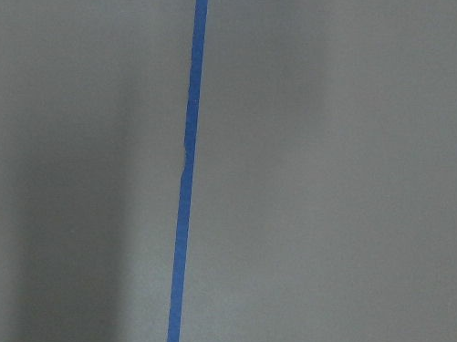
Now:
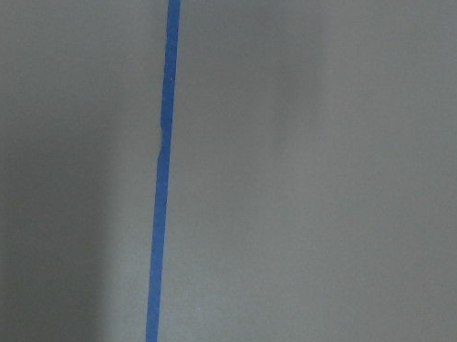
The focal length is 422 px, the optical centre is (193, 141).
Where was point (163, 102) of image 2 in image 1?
[187, 123]
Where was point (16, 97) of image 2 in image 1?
[47, 116]
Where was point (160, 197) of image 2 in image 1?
[183, 215]
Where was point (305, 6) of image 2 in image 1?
[325, 33]
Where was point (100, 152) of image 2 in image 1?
[126, 171]
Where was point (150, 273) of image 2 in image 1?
[172, 289]
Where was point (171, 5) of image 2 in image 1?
[196, 30]
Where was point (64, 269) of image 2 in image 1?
[88, 283]
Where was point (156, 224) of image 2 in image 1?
[178, 242]
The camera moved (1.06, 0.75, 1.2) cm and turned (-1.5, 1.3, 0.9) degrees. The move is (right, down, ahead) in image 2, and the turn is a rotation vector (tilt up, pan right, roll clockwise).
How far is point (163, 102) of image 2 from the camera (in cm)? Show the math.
Same point in image 1: (187, 123)
Lens distortion: small
Corrected for the turn = (187, 123) rotated by (1.5, -1.3, -0.9) degrees = (177, 112)
Parallax in x = 177 - 163 = 14 px
Pixels from centre = 177 - 193 = -16 px
Depth = (focal length * move right - pixels from centre * move ahead) / parallax = (422 * 1.06 - (-16) * 1.2) / 14 = (447.32 - (-19.2)) / 14 = 466.52 / 14 = 33.3 cm
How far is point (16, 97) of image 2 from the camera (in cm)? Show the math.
Same point in image 1: (47, 116)
Lens distortion: small
Corrected for the turn = (47, 116) rotated by (1.5, -1.3, -0.9) degrees = (35, 107)
Parallax in x = 35 - 16 = 19 px
Pixels from centre = 35 - 193 = -158 px
Depth = (focal length * move right - pixels from centre * move ahead) / parallax = (422 * 1.06 - (-158) * 1.2) / 19 = (447.32 - (-189.6)) / 19 = 636.92 / 19 = 33.5 cm
